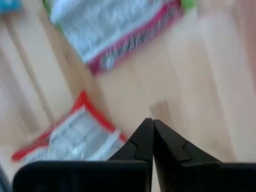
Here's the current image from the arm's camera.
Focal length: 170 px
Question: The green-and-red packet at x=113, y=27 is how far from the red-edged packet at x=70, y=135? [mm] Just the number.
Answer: 130

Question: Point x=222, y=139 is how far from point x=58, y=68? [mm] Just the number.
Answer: 234

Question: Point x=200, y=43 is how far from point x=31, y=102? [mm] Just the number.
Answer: 227

